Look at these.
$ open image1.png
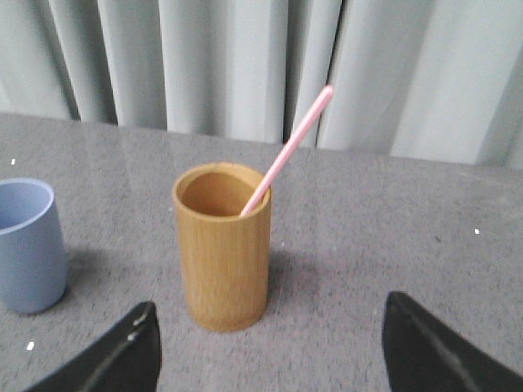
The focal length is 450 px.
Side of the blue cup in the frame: left.
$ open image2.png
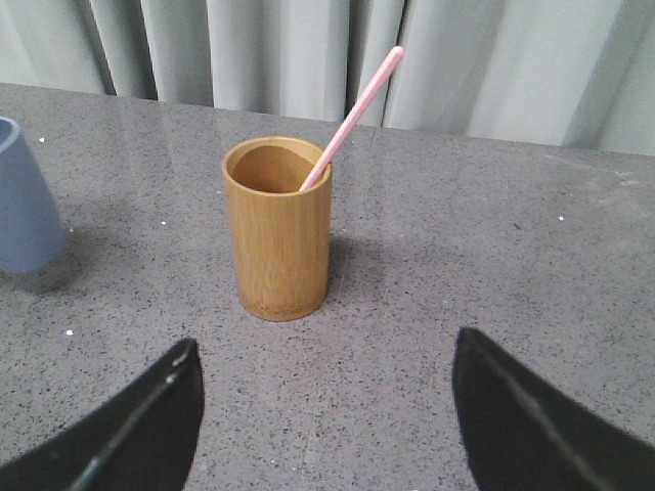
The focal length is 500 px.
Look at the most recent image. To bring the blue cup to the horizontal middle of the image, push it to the right.
